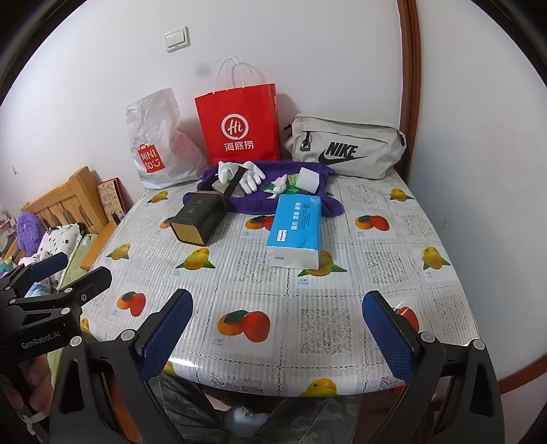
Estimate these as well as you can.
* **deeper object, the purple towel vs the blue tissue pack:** The purple towel
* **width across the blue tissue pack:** 8.6 centimeters
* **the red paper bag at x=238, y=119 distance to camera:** 55.0 centimeters
